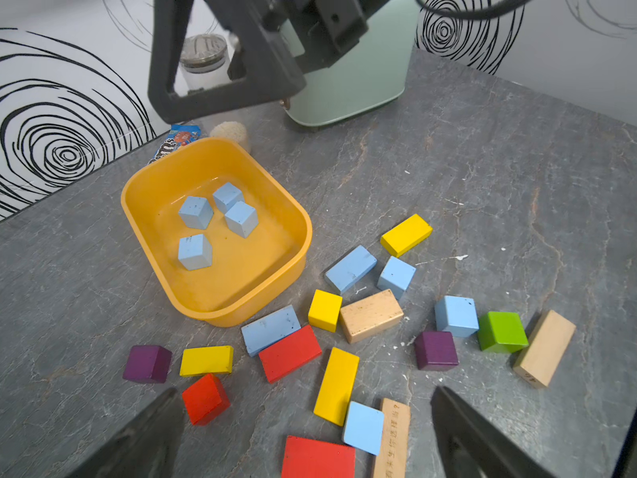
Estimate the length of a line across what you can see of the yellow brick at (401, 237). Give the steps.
True size: about 6.5 cm
Edge pixels: (386, 249), (425, 221)
Size in pixels = sqrt((425 - 386)^2 + (249 - 221)^2) = 48 px
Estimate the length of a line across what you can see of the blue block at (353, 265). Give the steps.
True size: about 6.0 cm
Edge pixels: (332, 284), (369, 252)
Size in pixels = sqrt((369 - 332)^2 + (284 - 252)^2) = 49 px
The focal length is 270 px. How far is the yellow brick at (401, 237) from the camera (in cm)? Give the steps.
Distance = focal length * true size / size in pixels = 270 * 6.5 / 48 = 36.6 cm
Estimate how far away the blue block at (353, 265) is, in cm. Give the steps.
Distance = focal length * true size / size in pixels = 270 * 6.0 / 49 = 33.1 cm
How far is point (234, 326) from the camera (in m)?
0.307
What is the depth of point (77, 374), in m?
0.290
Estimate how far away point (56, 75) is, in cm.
40.8
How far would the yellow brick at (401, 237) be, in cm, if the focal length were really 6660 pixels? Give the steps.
Distance = focal length * true size / size in pixels = 6660 * 6.5 / 48 = 901.9 cm
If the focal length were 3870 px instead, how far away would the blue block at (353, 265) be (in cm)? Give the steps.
Distance = focal length * true size / size in pixels = 3870 * 6.0 / 49 = 473.9 cm
